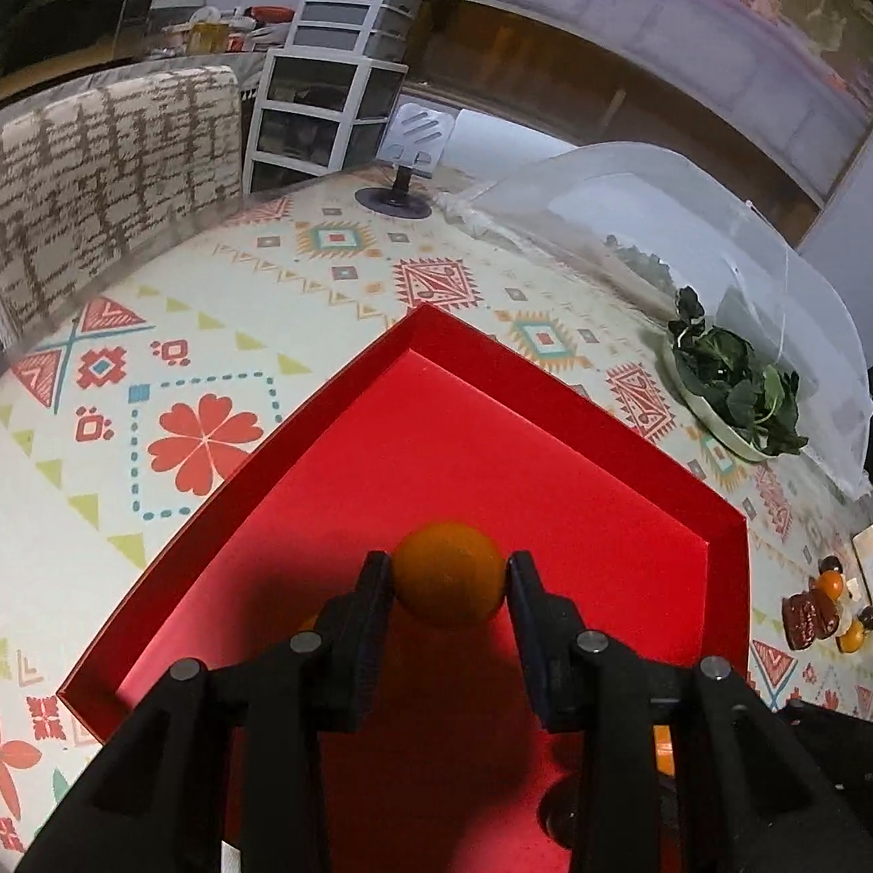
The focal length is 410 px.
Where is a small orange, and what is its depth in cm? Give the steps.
Location: (448, 580)
Edges: (393, 575), (504, 575)
Size in the image = 504 − 393 = 111 px
Real size ≈ 3.2 cm
Depth = focal length × real size / size in the image = 410 × 3.2 / 111 = 11.8 cm
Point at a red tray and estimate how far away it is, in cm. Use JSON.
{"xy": [438, 422], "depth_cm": 20.5}
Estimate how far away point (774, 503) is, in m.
0.30
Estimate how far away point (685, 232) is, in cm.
41.2
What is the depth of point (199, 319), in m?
0.19
